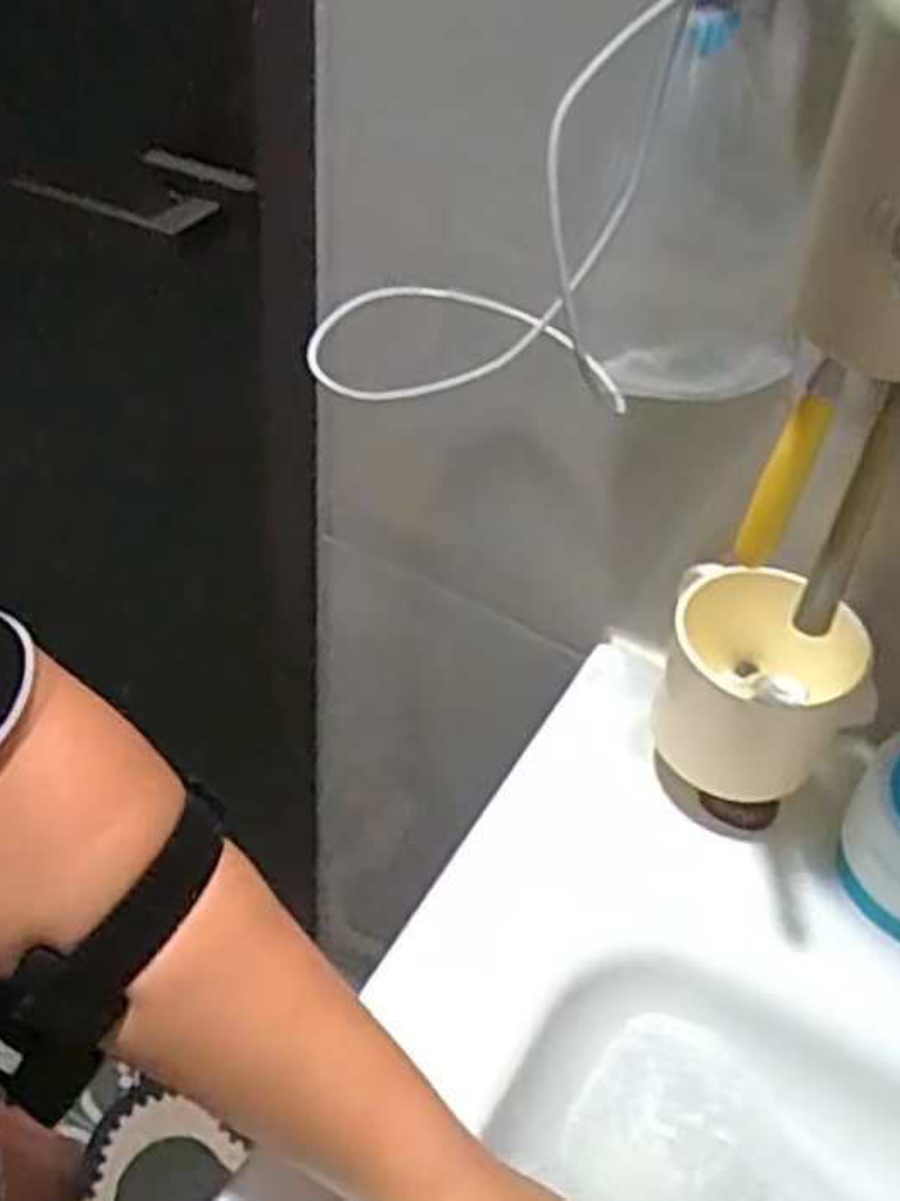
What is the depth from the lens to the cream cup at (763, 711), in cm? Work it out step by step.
Opposite edges: (761, 565), (761, 827)
Real span across the view ≈ 12.6 cm
Span in the image = 827 − 565 = 262 px
Focal length ≈ 1110 px
Distance from the camera = focal length × real span / span in the image = 1110 × 12.6 / 262 = 53.4 cm
